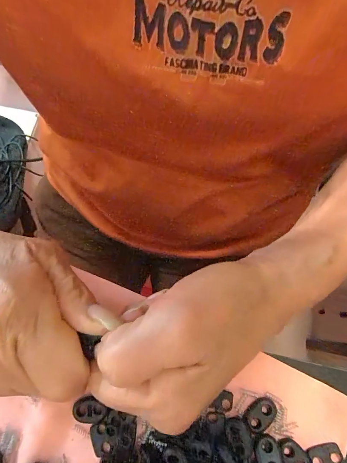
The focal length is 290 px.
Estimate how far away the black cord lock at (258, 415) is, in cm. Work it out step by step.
Endpoints: (273, 401), (249, 426)
Physical size ≈ 2.1 cm
Size in pixels = √((273 − 249)² + (426 − 401)²) = 35 px
Depth = focal length × physical size ÷ size in pixels = 290 × 2.1 ÷ 35 = 17.4 cm
